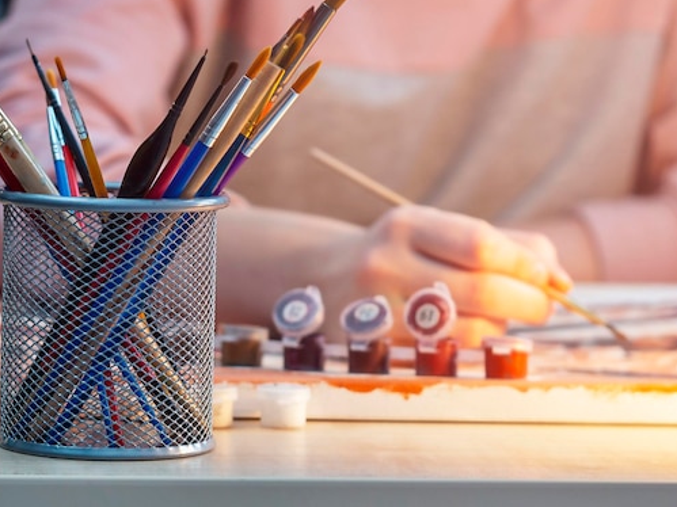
How wide is the mesh pencil holder from the gripper's point of view, in centimeters? Answer: 9.7 cm.
Compare the paintbrush seen at 404,202 with the mesh pencil holder: which one is closer to the camera? Answer: The mesh pencil holder.
The paintbrush seen at 404,202, length end to end, in centimeters? Answer: 18.0 cm.
Tell me the distance from the viewpoint to the paint bottle seen at 432,330. Measure in centimeters. Answer: 90.2 cm.
Give an estimate of the overall length of the paint bottle seen at 432,330. Measure in centimeters. Answer: 3.7 cm.
